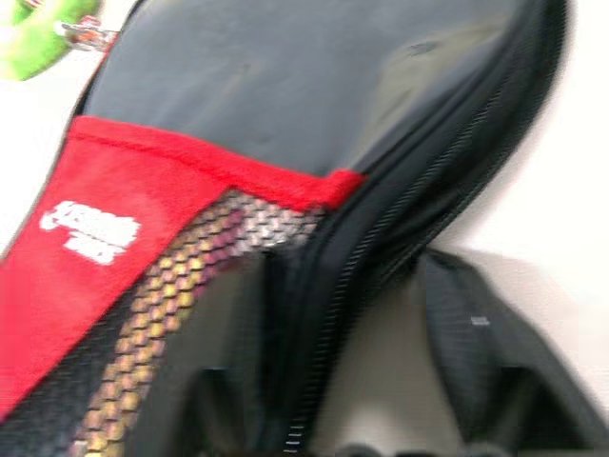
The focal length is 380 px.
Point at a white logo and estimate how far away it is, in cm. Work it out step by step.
Pixel: (100, 235)
Edge pixels: (81, 254), (93, 208)
Size in pixels = sqrt((93 - 81)^2 + (254 - 208)^2) = 48 px
Actual size: about 1.5 cm
Distance = focal length * actual size / size in pixels = 380 * 1.5 / 48 = 11.9 cm
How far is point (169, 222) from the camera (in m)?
0.100
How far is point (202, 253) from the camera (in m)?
0.094
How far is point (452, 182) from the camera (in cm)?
8.9
